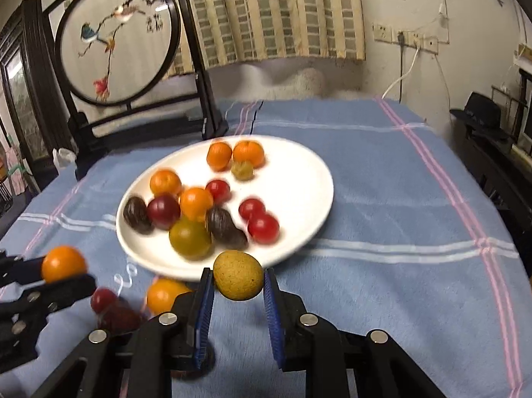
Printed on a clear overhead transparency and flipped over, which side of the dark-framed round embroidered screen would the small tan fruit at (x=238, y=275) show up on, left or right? left
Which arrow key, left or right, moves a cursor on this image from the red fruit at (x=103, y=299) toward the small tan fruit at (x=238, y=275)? right
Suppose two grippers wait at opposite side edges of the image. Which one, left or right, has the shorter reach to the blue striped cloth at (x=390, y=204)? right
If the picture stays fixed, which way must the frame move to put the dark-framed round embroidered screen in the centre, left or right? left
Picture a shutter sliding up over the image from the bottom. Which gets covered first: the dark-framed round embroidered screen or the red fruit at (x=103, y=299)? the red fruit
